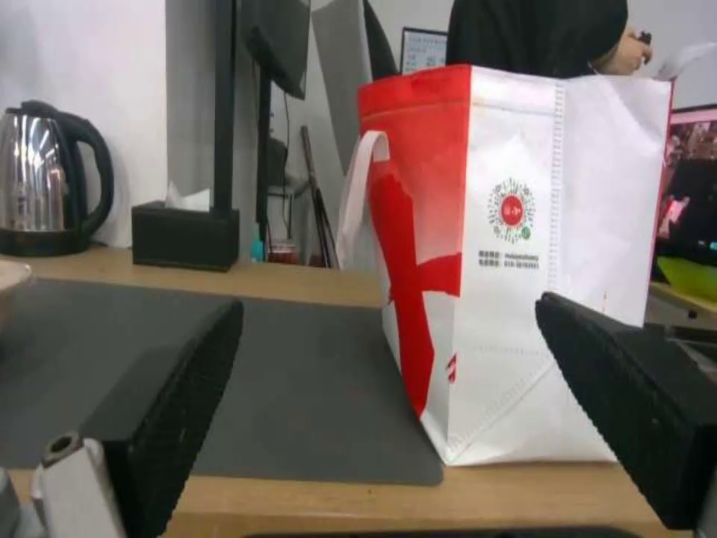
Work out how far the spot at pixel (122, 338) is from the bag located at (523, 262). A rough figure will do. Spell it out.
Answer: fifty-one centimetres
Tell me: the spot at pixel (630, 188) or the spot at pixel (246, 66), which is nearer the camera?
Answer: the spot at pixel (630, 188)
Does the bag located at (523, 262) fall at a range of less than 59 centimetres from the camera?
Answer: yes
